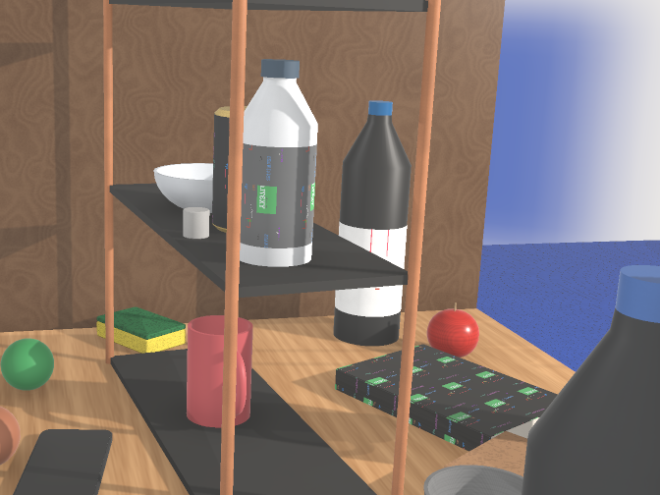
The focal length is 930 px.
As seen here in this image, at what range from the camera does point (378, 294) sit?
1190 mm

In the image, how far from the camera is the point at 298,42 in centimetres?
123.6

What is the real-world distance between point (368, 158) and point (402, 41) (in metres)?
0.220

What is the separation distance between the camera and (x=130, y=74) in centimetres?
117.5

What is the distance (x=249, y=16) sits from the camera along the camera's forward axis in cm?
120.7

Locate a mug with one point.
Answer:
[211,370]

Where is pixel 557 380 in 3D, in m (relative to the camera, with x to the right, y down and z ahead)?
(0.272, 0.159, 1.124)

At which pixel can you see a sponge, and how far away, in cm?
(143, 330), 113.6 cm

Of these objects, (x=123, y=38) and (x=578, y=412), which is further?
(x=123, y=38)

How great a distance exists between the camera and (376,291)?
3.900 feet

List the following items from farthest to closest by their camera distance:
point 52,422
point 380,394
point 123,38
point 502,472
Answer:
point 123,38
point 380,394
point 52,422
point 502,472

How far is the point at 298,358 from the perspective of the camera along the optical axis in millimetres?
1145

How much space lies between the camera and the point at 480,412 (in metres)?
0.956

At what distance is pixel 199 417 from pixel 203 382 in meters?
0.039

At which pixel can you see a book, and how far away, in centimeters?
(448,396), 99.1 centimeters

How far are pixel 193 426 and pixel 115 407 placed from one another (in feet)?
0.351

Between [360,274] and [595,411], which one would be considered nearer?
[595,411]

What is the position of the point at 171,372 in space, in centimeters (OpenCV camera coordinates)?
(-18.2, 14.4, 105.6)

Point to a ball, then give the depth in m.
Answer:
(27,364), 0.974 m

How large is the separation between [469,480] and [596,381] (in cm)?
35.4

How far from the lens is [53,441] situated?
34.20 inches
